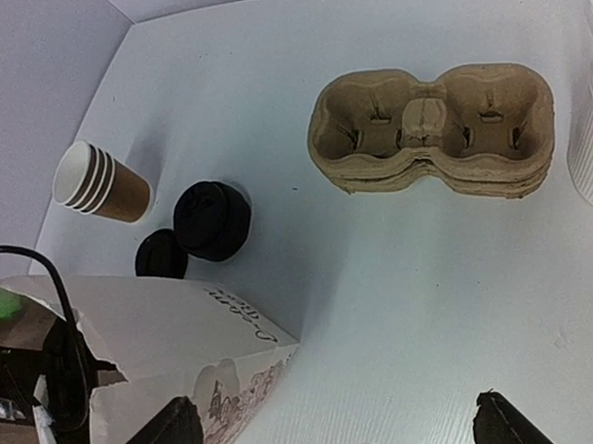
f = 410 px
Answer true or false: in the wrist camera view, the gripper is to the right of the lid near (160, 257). True.
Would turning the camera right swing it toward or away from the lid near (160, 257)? Away from.
